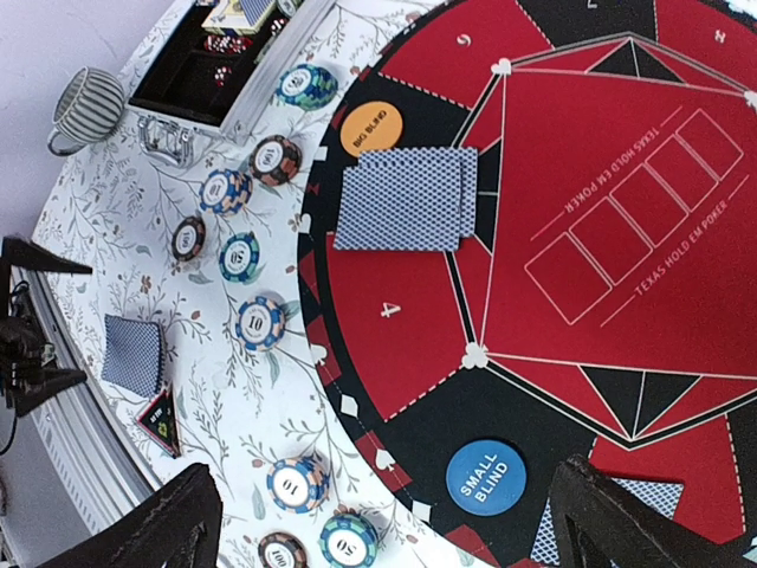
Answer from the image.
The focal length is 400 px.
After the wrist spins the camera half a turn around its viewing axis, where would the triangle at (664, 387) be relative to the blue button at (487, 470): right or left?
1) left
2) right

1) left

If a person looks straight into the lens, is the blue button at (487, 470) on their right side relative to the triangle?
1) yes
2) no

1) yes

